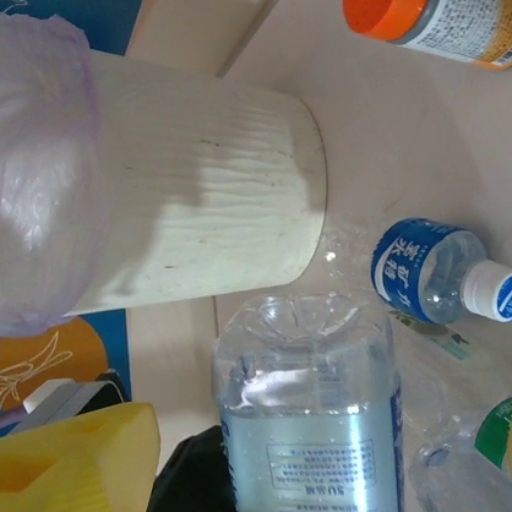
In standard pixel coordinates, does the orange-capped jar have a smaller x-coordinate than the blue-labelled bottle at (306,380)? Format: JSON
Answer:
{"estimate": "no"}
Sweeping a vertical line from the image's left edge toward its right, would it reach the orange-capped jar before the blue-labelled bottle at (306,380)? Format: JSON
Answer:
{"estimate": "no"}
For a loop over y counting down from height-1 in top-left-origin pixel coordinates, which is reached first, the blue-labelled bottle at (306,380) or the orange-capped jar? Format: JSON
Answer:
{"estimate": "the blue-labelled bottle"}
Should someone who says the blue-capped bottle at (434,272) appears left of the gripper in the wrist camera view be corrected? Format: JSON
Answer:
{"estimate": "yes"}
If y increases upward from the bottom of the image, is the y of the orange-capped jar minus the y of the blue-labelled bottle at (306,380) positive or negative? Format: JSON
Answer:
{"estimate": "positive"}
If they were matching objects, which would take up fewer pixels in this wrist-camera shot, the blue-labelled bottle at (306,380) or the blue-capped bottle at (434,272)? Format: JSON
Answer:
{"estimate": "the blue-capped bottle"}
